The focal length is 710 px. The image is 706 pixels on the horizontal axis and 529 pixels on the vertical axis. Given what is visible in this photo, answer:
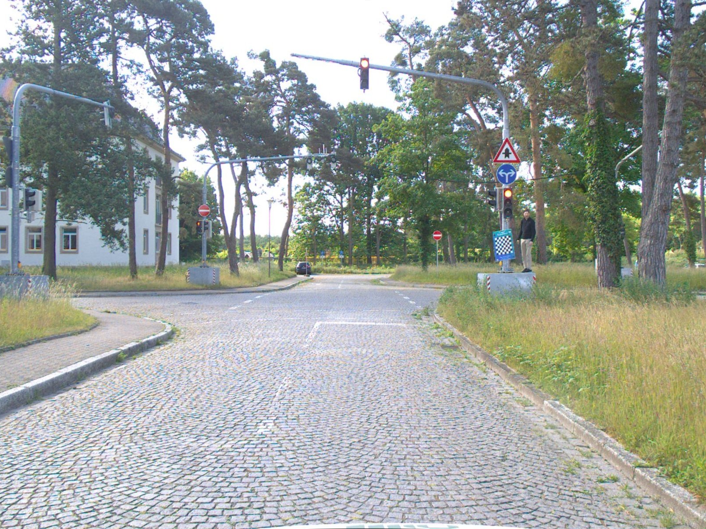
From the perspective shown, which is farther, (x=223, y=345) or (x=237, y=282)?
(x=237, y=282)

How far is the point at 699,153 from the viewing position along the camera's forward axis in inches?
2955

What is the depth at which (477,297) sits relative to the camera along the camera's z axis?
675 inches

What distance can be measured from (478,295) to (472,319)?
1.49m

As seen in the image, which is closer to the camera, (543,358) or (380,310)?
(543,358)

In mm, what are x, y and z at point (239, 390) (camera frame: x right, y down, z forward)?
(-1334, 1414, 8416)

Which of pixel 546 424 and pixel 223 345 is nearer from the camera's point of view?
pixel 546 424

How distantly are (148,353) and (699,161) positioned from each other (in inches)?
2972

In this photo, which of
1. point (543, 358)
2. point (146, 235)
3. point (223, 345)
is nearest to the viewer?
point (543, 358)

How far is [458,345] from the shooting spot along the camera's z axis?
14.1 m

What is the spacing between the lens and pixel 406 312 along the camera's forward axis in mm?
21106

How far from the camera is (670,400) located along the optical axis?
6.23m

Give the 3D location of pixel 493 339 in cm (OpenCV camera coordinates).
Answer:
(248, 126, 1250)

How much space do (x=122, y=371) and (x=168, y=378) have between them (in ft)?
4.93

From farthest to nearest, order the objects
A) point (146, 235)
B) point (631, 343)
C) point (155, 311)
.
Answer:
1. point (146, 235)
2. point (155, 311)
3. point (631, 343)

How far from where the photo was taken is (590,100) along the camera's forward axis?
2175 cm

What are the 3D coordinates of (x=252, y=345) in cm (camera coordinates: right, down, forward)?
(-184, 141, 1312)

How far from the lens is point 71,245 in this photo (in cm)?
6133

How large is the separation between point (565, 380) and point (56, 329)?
32.5 ft

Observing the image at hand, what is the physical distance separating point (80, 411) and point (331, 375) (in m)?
3.17

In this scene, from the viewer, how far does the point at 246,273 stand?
45258mm

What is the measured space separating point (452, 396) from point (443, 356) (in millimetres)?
3667

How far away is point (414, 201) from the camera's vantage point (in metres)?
51.2
